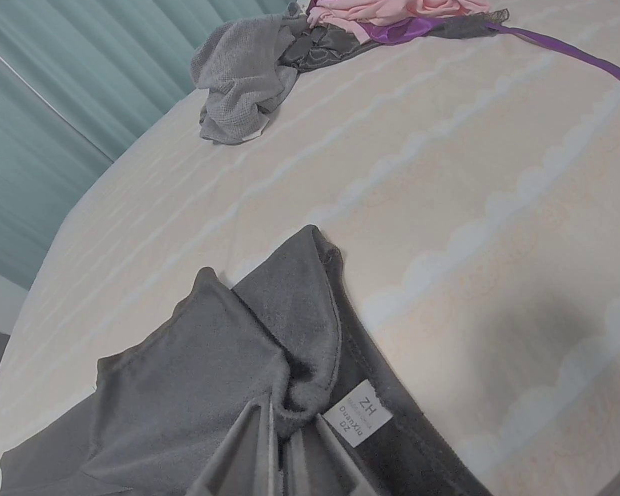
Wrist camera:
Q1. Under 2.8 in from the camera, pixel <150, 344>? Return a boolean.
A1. false

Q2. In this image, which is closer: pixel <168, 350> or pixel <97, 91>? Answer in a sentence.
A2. Looking at pixel <168, 350> and pixel <97, 91>, the camera sits closer to pixel <168, 350>.

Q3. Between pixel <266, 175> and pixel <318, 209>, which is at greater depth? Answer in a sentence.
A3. When pixel <266, 175> and pixel <318, 209> are compared by camera distance, the farther is pixel <266, 175>.

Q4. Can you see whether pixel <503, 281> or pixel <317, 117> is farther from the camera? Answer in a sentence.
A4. Comparing pixel <317, 117> and pixel <503, 281>, the more distant object is pixel <317, 117>.

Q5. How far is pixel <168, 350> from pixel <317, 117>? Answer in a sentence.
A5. The vector from pixel <168, 350> to pixel <317, 117> has a length of 9.9 in.

